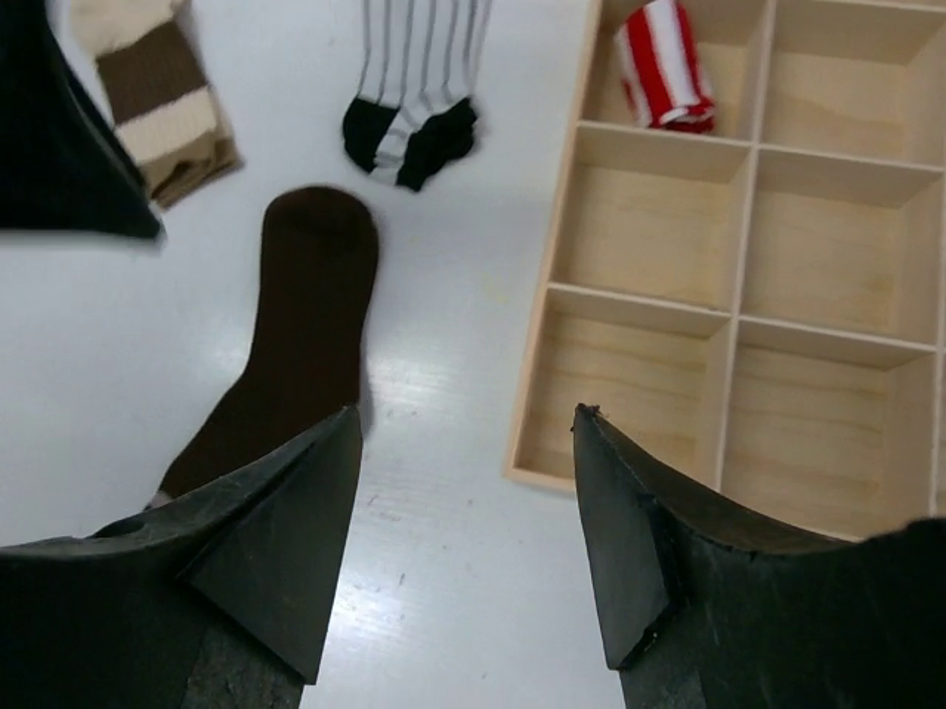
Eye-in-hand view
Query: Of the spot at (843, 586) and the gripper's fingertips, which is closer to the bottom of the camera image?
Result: the spot at (843, 586)
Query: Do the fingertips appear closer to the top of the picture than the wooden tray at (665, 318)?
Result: no
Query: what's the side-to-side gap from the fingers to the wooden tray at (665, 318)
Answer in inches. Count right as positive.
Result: 4.4
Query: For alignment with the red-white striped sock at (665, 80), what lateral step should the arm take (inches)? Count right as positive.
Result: 4.6
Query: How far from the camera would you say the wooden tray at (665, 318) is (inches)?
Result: 13.6
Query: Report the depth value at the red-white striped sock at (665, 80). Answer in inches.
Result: 14.2
